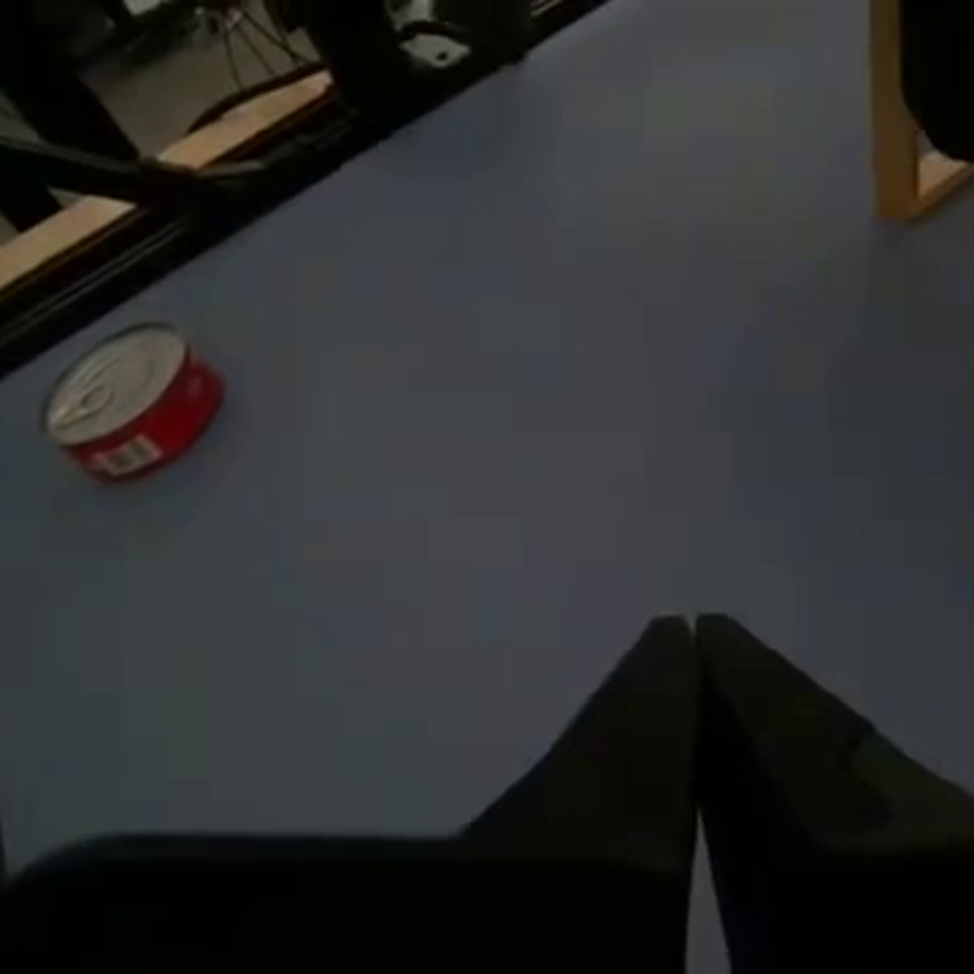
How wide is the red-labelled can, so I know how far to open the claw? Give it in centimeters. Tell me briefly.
7.9 centimeters or so.
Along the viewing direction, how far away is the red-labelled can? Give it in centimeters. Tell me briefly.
Somewhere near 44.0 centimeters.
